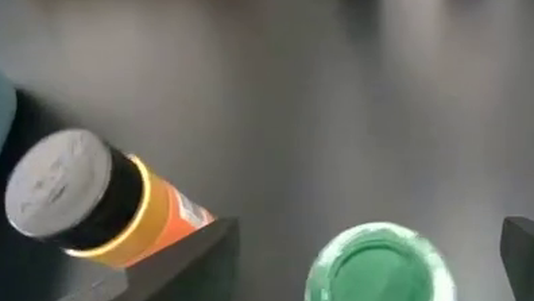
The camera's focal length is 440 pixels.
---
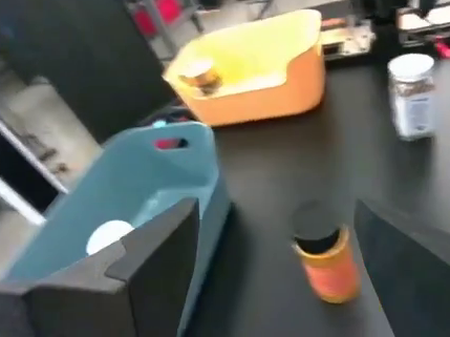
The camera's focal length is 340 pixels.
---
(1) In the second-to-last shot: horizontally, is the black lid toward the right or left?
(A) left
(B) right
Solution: A
